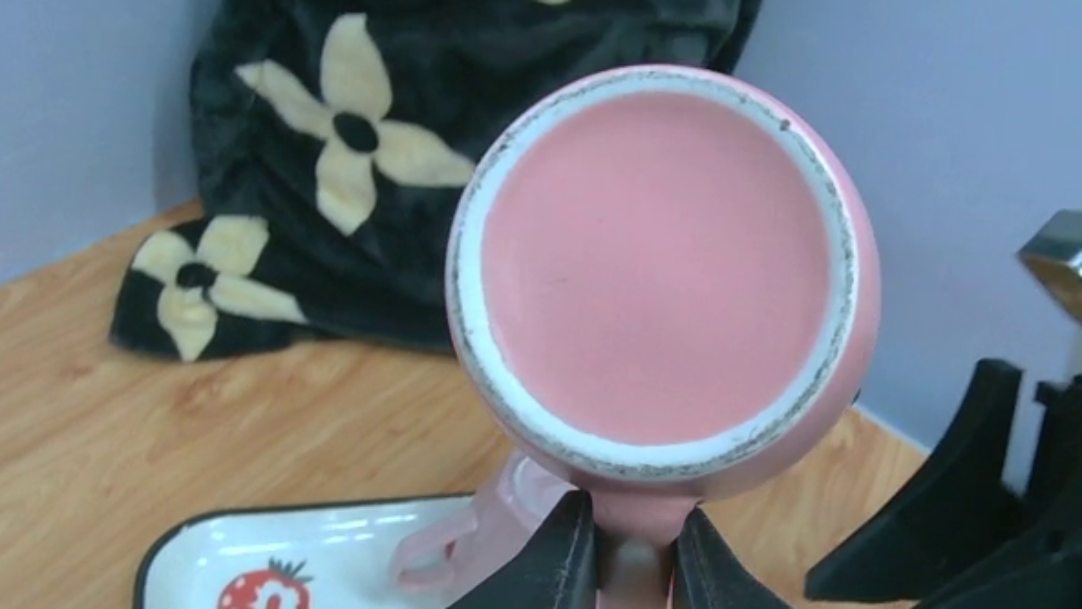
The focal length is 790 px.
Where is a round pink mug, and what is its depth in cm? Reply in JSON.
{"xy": [662, 267], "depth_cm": 10.7}
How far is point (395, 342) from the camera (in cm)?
57.9
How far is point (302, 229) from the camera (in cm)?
57.4
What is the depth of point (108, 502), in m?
0.447
